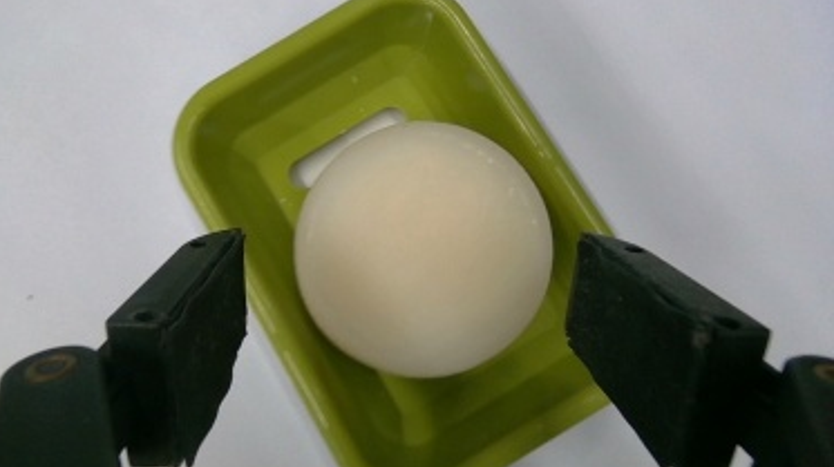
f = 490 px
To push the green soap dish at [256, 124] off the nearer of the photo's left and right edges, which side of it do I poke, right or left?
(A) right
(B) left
(A)
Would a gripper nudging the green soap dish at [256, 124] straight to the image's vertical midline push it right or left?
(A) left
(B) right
(B)
